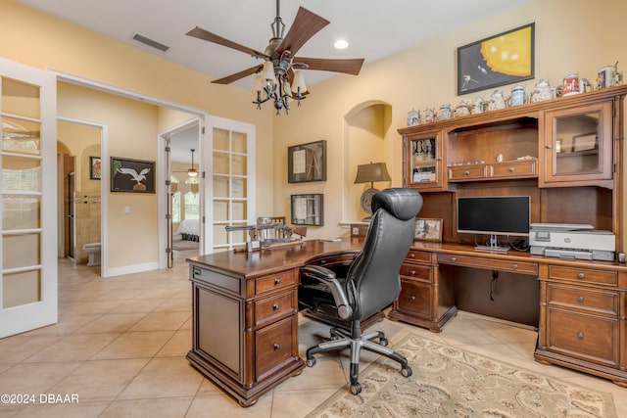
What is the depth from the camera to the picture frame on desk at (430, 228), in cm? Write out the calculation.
Edge pixels: (415, 229), (442, 229)
True size parallel to the image plane ≈ 29.1 cm
Size in pixels = 442 - 415 = 27 px
Focal length ≈ 280 px
Depth = focal length × true size / size in pixels = 280 × 29.1 / 27 = 301.8 cm
